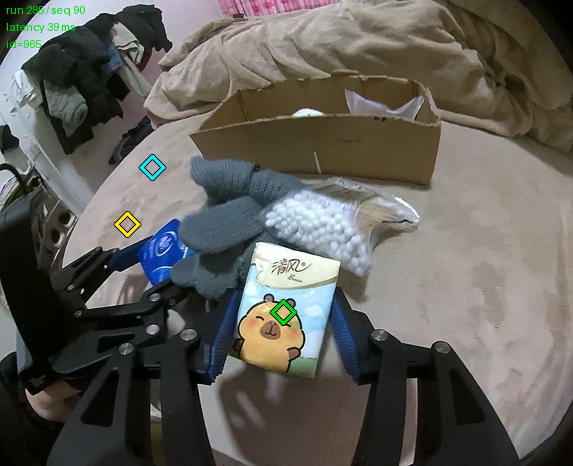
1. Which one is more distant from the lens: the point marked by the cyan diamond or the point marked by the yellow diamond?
It would be the point marked by the cyan diamond.
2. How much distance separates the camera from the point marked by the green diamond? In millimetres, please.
Approximately 99 mm.
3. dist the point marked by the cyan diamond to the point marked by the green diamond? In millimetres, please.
About 387 mm.
